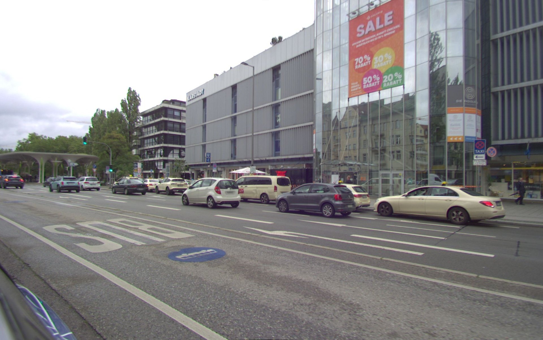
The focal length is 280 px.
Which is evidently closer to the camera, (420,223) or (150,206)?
(420,223)

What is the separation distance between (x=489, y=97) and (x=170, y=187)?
27227 millimetres

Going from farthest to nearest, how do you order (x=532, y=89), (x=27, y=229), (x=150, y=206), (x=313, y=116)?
(x=313, y=116), (x=532, y=89), (x=150, y=206), (x=27, y=229)

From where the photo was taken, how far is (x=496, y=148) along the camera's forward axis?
12413 millimetres

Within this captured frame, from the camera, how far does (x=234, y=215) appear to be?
12366 millimetres

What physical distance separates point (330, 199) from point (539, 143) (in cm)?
1892

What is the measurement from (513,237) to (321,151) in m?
19.3

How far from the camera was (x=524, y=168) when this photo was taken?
21366 millimetres

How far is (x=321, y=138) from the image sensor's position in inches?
1057

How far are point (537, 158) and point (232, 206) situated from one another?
22.8 meters

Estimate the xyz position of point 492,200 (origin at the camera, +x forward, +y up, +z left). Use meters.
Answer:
(9.99, -1.08, -7.97)

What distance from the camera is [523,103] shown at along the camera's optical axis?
67.9 ft

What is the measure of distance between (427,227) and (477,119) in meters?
13.8

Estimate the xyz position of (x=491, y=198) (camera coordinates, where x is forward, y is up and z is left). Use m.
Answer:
(10.25, -1.03, -8.12)

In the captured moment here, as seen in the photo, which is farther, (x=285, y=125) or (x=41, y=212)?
(x=285, y=125)

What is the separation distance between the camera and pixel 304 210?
12601 millimetres

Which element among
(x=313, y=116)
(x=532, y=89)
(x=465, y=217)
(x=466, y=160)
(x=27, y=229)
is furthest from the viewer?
(x=313, y=116)

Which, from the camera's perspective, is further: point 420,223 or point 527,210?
point 527,210

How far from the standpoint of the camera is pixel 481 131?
1964 cm

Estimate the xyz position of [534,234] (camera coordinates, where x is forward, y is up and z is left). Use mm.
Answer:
(8856, -1988, -8395)

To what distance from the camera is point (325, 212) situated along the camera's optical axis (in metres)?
11.8

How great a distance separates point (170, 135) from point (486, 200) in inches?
3087

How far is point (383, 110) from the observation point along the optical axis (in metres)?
25.6
